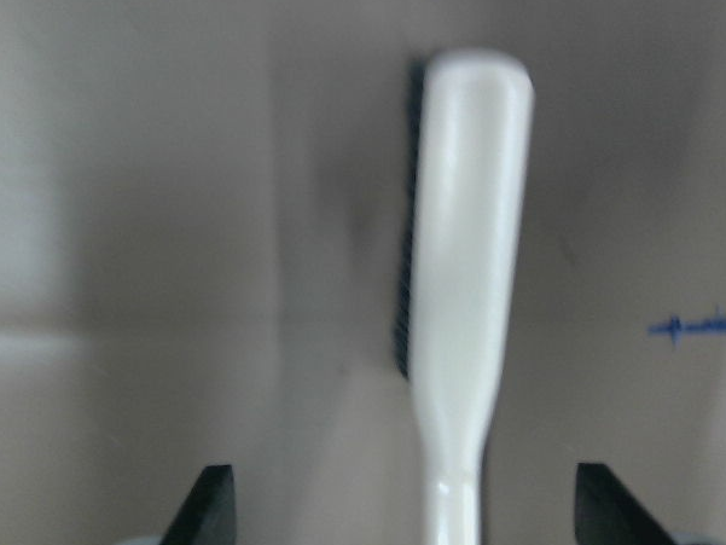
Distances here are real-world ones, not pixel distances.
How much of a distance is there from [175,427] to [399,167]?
0.543ft

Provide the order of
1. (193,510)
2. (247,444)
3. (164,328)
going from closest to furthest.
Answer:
(193,510) < (164,328) < (247,444)

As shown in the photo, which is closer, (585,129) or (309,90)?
(309,90)

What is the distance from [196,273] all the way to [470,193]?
0.13 metres

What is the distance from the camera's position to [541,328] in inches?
11.24

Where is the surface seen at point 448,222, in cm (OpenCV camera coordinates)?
(3.2, -1.8, 20.6)

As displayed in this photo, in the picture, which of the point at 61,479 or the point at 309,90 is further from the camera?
the point at 61,479

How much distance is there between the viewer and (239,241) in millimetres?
253

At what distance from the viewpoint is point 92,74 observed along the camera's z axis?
0.741 ft

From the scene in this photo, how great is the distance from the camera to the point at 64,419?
0.872 ft

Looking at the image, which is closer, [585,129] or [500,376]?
[585,129]

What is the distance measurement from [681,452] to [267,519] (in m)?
0.24

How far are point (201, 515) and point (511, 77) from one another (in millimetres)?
169

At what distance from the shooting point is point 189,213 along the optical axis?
9.70 inches

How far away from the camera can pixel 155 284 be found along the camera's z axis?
25.3 centimetres

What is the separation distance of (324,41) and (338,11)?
0.01 metres

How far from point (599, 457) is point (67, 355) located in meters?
0.28

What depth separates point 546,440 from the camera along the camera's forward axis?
1.001 feet

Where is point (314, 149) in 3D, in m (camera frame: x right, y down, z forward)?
(-0.021, -0.054, 0.246)

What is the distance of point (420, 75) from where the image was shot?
24.3 cm

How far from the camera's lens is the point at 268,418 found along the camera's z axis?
0.918 feet

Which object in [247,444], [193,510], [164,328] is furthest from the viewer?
[247,444]

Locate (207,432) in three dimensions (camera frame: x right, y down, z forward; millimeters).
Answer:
(-77, 79, 277)
